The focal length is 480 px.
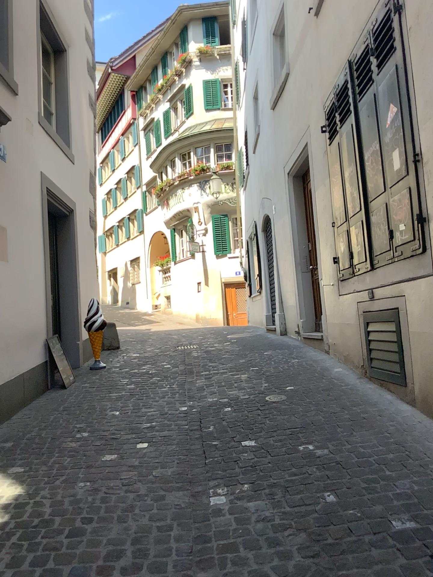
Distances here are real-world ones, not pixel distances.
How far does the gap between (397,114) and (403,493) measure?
8.57 ft

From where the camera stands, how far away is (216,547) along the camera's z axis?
215 centimetres

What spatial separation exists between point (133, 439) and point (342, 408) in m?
1.68

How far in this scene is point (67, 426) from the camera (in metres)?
3.93

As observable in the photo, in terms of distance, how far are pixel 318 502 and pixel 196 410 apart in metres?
1.89

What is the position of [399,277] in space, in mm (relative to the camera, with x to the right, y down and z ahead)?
(1422, -75, 3760)

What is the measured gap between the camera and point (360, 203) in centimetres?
454

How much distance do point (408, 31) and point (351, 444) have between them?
2788 mm

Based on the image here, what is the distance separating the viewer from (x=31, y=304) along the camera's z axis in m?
4.95

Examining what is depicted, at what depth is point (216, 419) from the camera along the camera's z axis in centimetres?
393

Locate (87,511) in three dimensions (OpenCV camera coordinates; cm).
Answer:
(-68, 118, 252)

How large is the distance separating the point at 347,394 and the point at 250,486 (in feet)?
5.94

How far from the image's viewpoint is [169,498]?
2635 mm

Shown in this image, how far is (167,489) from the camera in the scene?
9.00 ft

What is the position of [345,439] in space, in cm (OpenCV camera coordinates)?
(86, 103, 323)

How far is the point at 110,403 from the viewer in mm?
4527

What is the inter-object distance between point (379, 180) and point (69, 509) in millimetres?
3351

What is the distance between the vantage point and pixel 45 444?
3553 mm
